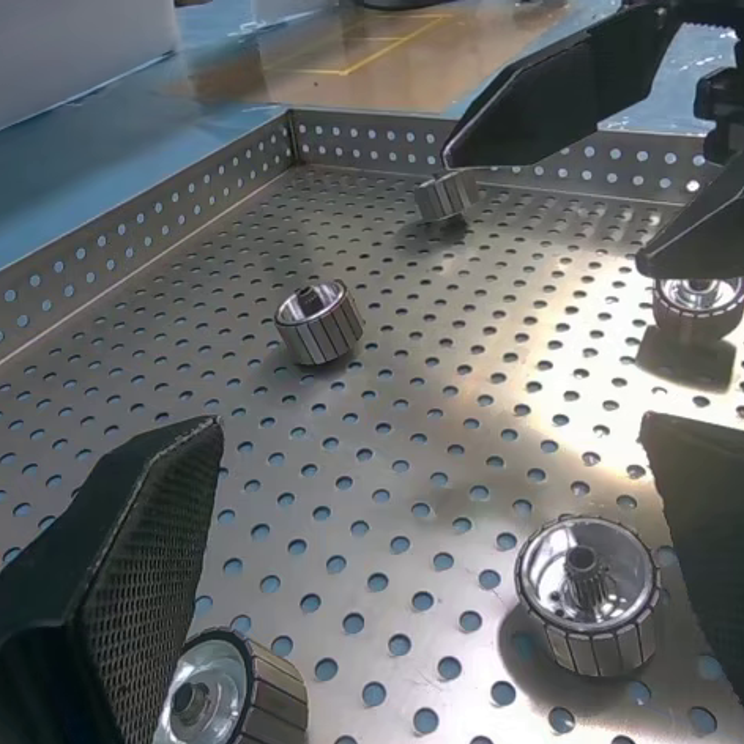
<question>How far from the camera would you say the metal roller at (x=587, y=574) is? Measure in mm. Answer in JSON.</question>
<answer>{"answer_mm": 157}</answer>
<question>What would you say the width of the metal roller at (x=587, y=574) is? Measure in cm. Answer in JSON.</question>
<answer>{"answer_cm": 3.4}</answer>
